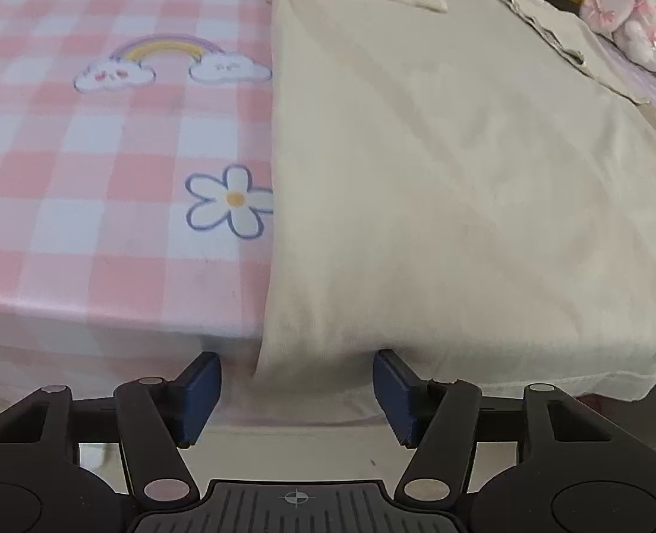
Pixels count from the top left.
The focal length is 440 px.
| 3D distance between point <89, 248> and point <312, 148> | 11cm |
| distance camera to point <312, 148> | 20cm |
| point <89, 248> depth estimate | 14cm |
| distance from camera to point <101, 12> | 22cm |
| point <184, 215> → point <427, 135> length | 14cm |
